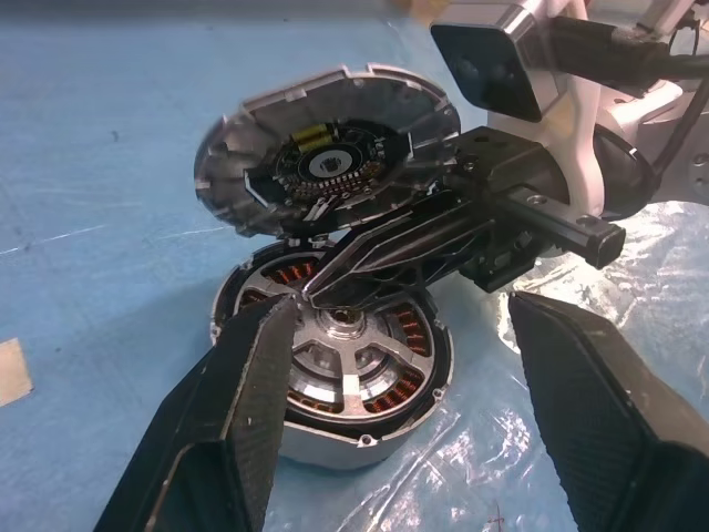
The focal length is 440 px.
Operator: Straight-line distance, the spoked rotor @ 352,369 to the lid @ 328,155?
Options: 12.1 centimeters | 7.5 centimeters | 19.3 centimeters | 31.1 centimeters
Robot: 7.5 centimeters
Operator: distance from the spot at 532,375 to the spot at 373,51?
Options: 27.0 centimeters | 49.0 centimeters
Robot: 49.0 centimeters
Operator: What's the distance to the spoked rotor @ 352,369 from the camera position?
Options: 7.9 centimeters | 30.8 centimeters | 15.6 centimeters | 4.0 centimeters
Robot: 15.6 centimeters
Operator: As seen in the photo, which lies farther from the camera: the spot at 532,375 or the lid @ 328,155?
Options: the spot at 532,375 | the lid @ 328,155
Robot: the lid @ 328,155
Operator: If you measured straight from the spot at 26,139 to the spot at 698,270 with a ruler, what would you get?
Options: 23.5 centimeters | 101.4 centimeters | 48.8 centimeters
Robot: 48.8 centimeters
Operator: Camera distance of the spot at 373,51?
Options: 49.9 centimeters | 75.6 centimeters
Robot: 49.9 centimeters
